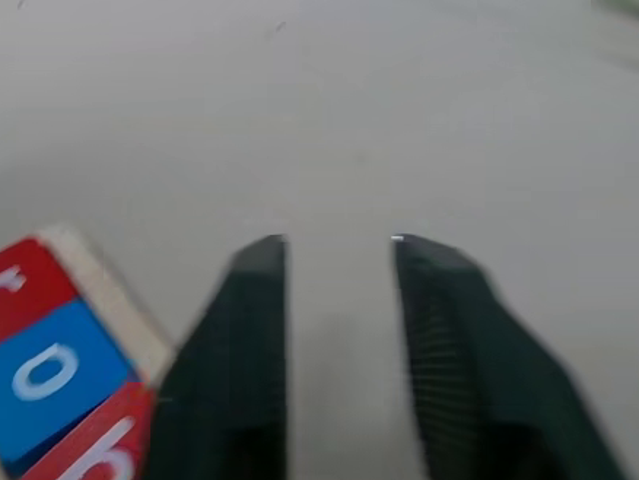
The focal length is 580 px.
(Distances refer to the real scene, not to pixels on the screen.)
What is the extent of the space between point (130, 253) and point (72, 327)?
31mm

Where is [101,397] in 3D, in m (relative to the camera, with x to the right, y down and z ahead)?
(-0.048, 0.035, 0.127)

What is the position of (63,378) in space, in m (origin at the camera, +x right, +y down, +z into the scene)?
(-0.059, 0.032, 0.131)

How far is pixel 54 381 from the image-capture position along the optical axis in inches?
5.12

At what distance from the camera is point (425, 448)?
8.6 centimetres

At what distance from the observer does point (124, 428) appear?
121 millimetres

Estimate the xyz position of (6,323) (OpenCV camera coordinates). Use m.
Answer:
(-0.079, 0.021, 0.142)

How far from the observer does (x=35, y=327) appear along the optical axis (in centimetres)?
14.1

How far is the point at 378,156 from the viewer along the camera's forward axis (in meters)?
0.189

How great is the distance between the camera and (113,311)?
0.481ft

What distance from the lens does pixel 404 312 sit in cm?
9.4

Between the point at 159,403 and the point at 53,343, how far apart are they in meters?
0.087

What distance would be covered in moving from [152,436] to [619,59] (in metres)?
0.227

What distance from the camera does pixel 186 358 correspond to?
68mm

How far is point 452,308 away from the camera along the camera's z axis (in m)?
0.076
